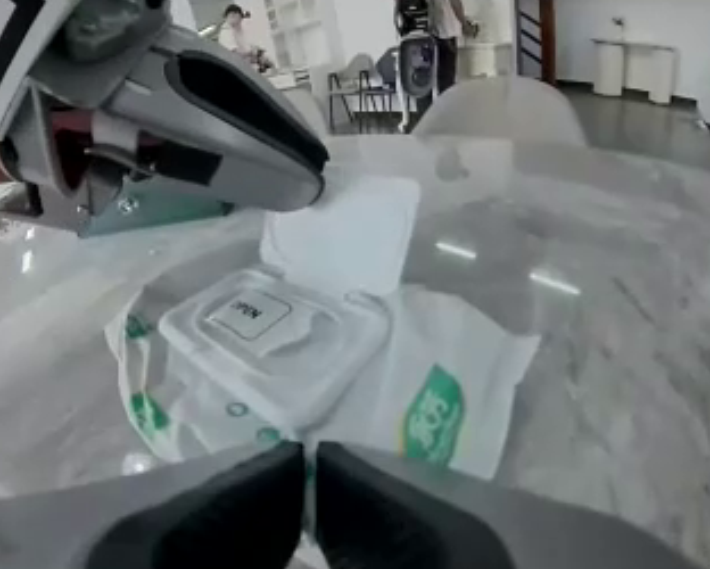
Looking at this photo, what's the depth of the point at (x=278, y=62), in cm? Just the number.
411.7

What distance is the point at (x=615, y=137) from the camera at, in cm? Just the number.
269.1

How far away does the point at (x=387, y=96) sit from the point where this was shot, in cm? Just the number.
351.8

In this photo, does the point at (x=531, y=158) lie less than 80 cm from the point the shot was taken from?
yes

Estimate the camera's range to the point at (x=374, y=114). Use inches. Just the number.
151.8

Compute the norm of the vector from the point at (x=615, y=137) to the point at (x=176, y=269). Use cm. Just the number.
378.7

